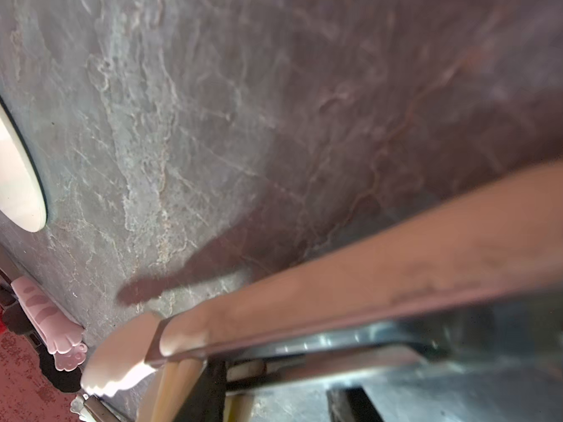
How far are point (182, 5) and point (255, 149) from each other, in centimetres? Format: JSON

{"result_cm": 3.5}

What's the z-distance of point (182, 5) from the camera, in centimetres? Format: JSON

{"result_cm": 6.6}

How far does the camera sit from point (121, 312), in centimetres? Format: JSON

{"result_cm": 19.3}

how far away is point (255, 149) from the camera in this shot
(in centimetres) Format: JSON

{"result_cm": 7.4}

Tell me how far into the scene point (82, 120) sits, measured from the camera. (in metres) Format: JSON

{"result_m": 0.110}

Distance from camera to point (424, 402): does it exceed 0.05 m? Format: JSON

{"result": true}

